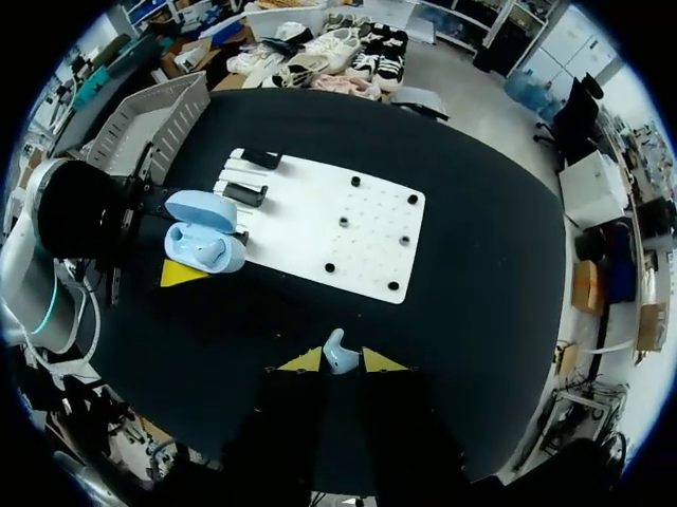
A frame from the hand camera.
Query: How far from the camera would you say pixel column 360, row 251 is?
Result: Roughly 27.5 cm.
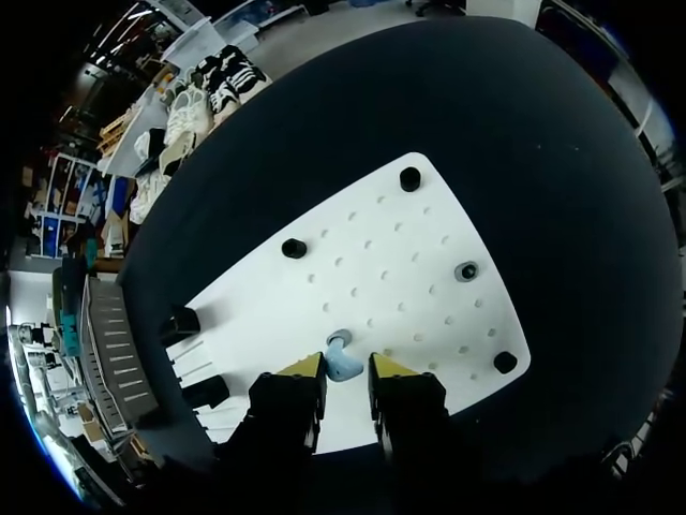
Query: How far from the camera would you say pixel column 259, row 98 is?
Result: Roughly 17.4 cm.
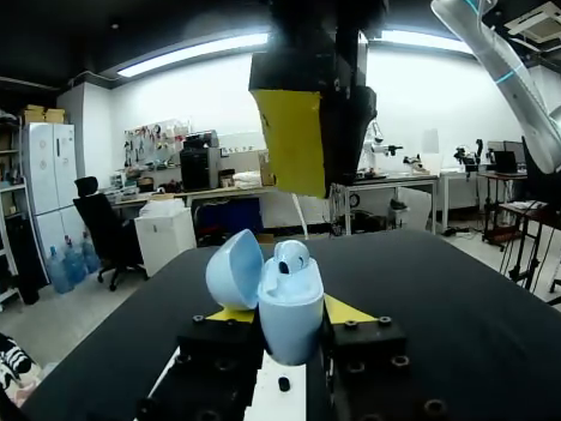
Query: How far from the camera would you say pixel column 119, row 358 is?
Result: Roughly 24.3 cm.
